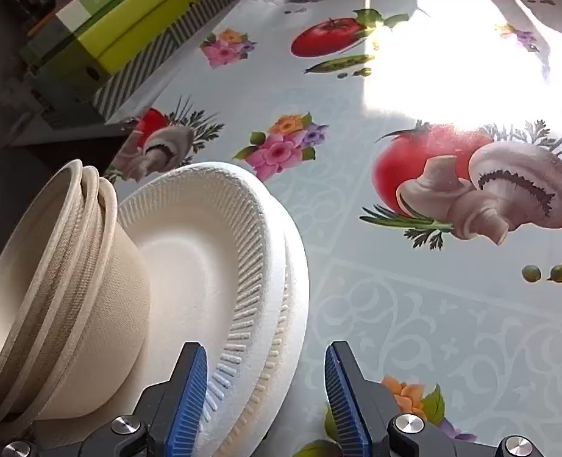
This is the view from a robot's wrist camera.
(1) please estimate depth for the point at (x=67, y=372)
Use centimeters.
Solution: 11.3 cm
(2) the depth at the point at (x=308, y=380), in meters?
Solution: 0.134 m
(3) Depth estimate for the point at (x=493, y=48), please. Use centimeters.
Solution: 20.1 cm
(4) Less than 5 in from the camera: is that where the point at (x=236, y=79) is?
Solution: no
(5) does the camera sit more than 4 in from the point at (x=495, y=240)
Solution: yes
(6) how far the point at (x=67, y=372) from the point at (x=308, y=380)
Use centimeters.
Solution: 9.1 cm
